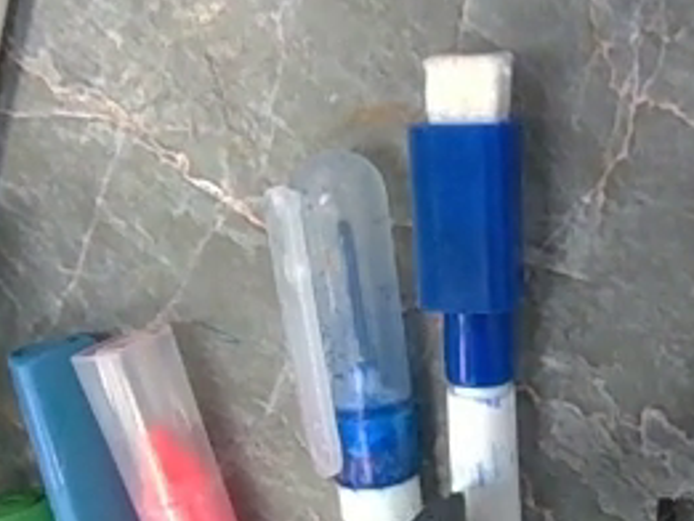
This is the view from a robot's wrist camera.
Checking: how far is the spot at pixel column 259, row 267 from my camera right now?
16.3 centimeters
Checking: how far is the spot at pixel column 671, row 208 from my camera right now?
14.5 centimeters
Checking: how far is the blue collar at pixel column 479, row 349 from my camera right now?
14.7 centimeters
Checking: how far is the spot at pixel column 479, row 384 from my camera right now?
14.9 centimeters
